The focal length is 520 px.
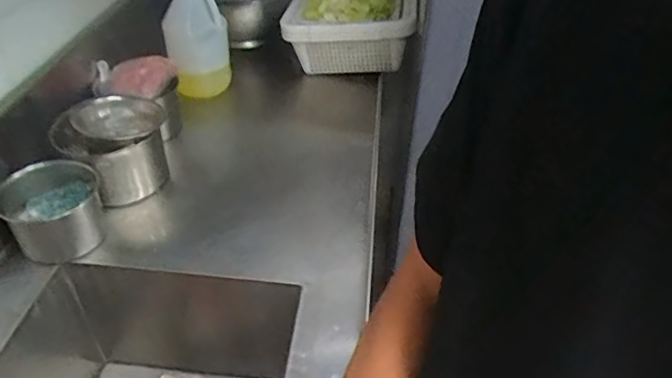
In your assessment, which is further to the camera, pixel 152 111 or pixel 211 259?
pixel 152 111

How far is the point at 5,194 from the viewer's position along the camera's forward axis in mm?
870

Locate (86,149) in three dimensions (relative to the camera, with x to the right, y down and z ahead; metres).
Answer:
(-0.469, -0.074, 0.987)

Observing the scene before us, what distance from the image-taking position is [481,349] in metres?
0.318

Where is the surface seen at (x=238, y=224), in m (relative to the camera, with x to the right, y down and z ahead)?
(-0.182, 0.067, 0.979)

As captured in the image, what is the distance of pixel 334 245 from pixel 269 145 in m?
0.600

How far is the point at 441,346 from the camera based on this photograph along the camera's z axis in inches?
13.88

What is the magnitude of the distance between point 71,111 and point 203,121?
1.124ft

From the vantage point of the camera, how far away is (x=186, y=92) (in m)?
1.177

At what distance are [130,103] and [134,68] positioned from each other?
0.083 meters

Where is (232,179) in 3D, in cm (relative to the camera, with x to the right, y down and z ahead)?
(-26.4, -2.5, 134.3)

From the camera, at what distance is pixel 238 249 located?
0.914m

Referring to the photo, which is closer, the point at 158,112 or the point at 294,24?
the point at 158,112

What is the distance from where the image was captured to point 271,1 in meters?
1.340

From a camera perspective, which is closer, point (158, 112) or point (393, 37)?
point (158, 112)

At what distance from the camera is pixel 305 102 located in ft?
4.496

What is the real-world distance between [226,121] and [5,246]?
59.6 cm

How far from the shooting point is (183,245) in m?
0.881

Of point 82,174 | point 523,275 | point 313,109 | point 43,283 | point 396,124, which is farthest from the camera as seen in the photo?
point 313,109

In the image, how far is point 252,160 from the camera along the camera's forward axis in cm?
140.8

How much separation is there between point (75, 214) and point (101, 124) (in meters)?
0.216

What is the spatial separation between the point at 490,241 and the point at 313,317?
556 mm

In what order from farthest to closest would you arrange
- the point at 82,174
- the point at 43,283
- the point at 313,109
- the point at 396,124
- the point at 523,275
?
the point at 313,109, the point at 396,124, the point at 82,174, the point at 43,283, the point at 523,275
